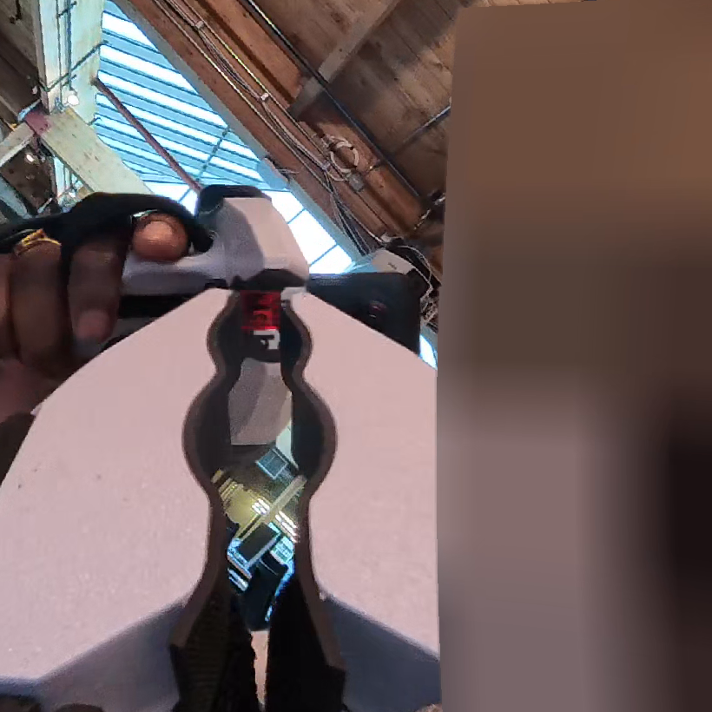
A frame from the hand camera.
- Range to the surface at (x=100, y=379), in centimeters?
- The surface at (x=100, y=379) appears at a camera distance of 10 centimeters.
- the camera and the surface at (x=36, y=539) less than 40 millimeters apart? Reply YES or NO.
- NO
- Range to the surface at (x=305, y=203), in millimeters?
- The distance from the camera to the surface at (x=305, y=203) is 4773 millimeters.
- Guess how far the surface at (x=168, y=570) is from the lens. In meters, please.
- The surface at (x=168, y=570) is at a depth of 0.07 meters.
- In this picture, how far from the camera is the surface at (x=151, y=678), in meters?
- The surface at (x=151, y=678) has a depth from the camera of 0.07 meters.
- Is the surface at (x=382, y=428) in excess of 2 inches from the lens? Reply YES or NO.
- YES
